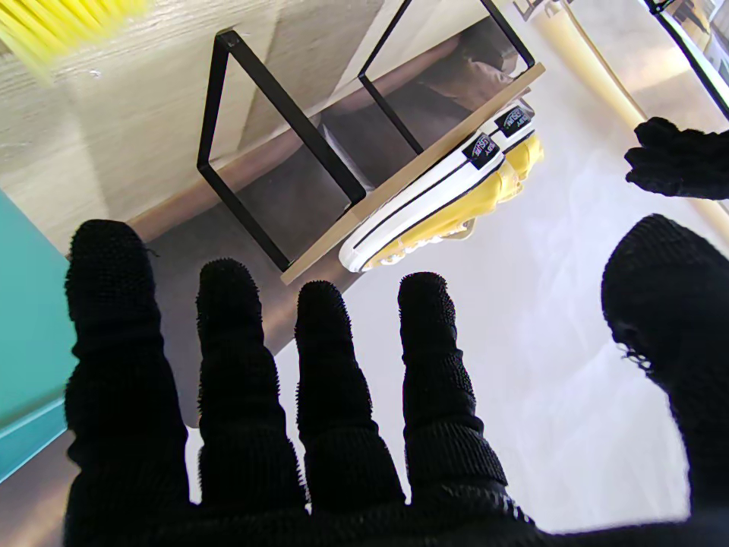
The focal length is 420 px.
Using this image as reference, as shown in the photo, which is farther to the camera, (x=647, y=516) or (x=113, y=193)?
(x=647, y=516)

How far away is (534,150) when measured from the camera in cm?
35.6

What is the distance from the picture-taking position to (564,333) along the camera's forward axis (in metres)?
0.63

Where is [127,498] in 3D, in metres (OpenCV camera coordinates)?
(-0.037, 0.035, 0.061)

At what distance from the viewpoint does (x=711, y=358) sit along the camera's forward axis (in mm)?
62

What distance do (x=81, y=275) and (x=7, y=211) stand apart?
167mm

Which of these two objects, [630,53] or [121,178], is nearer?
[121,178]

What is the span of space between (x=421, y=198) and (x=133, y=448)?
314 millimetres

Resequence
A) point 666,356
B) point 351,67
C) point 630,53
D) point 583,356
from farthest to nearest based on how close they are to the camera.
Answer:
1. point 630,53
2. point 583,356
3. point 351,67
4. point 666,356

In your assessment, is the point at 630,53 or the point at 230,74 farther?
the point at 630,53

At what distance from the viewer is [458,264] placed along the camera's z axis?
23.57 inches

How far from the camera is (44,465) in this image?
32.6cm

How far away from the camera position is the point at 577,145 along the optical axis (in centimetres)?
81.9

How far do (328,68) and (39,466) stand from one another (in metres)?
0.48

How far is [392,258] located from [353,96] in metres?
0.30

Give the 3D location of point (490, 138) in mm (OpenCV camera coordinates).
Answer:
(98, -106, 336)

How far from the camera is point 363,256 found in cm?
42.4

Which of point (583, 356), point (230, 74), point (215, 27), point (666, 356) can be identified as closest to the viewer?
point (666, 356)

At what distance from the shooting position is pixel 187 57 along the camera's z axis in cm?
27.6

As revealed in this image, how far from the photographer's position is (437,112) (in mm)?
674

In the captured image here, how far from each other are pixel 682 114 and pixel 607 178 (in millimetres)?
359

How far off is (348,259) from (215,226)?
0.17m

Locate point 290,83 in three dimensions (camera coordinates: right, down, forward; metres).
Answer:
(-0.079, -0.201, 0.433)
